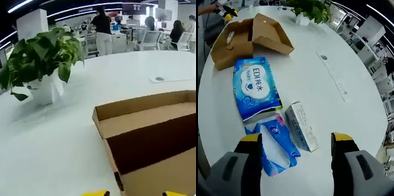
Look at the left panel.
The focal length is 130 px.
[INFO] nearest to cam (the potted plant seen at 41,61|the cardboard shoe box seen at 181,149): cardboard shoe box
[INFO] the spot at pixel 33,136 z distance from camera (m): 0.40
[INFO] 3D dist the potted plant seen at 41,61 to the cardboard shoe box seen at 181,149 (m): 0.48
